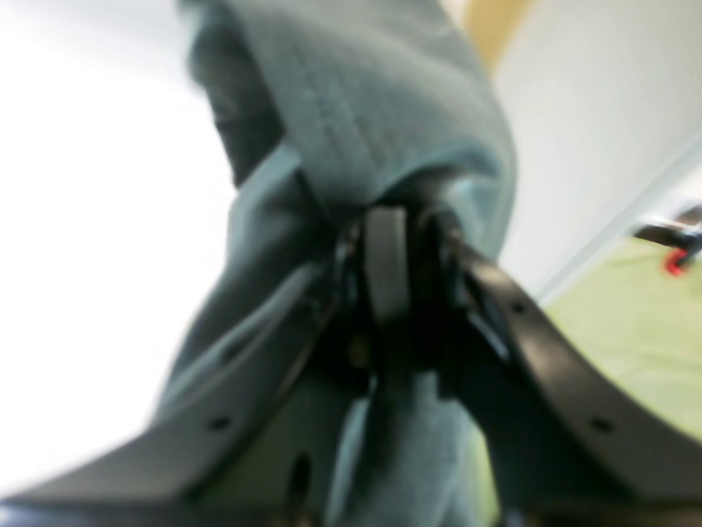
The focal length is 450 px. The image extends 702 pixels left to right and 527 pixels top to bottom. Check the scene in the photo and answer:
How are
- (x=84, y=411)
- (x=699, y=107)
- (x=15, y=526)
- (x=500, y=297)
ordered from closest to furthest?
(x=15, y=526) → (x=500, y=297) → (x=699, y=107) → (x=84, y=411)

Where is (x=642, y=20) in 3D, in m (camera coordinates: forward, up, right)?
(0.362, 0.213, 0.255)

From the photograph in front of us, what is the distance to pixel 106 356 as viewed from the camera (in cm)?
44.0

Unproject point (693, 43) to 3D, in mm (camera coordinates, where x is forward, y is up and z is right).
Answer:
(311, 169, 262)

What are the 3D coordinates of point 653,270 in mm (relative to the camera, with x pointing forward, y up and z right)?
(658, -11, 485)

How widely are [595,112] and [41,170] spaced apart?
0.57 m

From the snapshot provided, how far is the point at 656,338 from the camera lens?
0.59m

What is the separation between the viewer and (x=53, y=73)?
0.58 meters

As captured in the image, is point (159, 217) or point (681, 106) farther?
point (159, 217)

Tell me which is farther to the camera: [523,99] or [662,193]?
[523,99]

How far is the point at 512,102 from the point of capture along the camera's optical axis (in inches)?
22.13

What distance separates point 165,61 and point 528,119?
0.48 meters

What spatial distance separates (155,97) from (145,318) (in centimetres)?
29.9

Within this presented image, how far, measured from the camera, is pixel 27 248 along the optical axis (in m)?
0.47

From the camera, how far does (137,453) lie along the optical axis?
0.06 meters

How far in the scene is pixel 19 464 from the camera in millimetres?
388

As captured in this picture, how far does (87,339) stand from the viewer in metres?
0.45

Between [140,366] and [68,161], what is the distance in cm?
25.0

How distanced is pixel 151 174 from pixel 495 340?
0.55 meters

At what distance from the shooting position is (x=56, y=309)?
45.3 cm

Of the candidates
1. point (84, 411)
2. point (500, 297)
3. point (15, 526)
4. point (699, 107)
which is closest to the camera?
point (15, 526)

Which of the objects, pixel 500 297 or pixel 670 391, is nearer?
pixel 500 297

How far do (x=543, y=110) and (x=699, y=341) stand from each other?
0.44 metres
